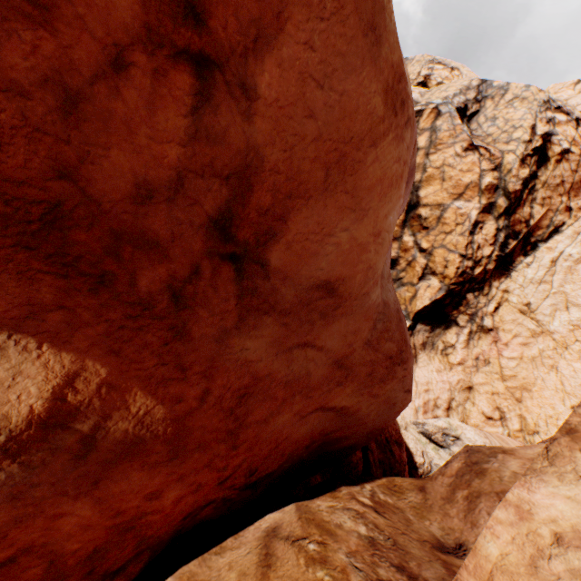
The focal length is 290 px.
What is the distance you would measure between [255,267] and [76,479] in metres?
2.39

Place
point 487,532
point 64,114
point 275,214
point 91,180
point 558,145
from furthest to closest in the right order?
point 558,145 > point 275,214 > point 91,180 > point 64,114 > point 487,532

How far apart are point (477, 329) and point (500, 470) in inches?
749

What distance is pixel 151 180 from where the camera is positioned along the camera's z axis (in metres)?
2.16

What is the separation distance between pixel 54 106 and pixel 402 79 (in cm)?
325

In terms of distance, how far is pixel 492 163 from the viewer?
752 inches

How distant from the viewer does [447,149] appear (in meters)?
19.7

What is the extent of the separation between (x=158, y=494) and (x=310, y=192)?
11.5ft

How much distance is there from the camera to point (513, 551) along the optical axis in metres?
1.30

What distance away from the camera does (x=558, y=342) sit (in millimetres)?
20141

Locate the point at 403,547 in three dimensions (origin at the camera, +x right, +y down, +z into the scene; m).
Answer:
(1.34, 3.05, 3.44)

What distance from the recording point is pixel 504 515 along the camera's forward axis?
4.72ft

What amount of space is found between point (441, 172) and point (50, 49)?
22.7 metres

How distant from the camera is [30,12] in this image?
4.95ft

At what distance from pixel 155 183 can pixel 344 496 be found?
15.7 ft

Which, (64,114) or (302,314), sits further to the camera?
(302,314)

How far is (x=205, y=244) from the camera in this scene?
8.55 ft

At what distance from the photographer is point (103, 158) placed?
1957mm

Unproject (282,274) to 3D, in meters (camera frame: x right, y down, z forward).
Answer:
(-0.09, -0.18, 3.29)

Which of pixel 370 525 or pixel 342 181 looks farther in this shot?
pixel 370 525

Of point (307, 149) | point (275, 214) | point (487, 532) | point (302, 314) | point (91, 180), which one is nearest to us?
point (487, 532)

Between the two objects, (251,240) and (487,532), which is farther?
(251,240)

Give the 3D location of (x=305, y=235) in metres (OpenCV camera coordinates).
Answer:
(0.16, -0.60, 3.16)
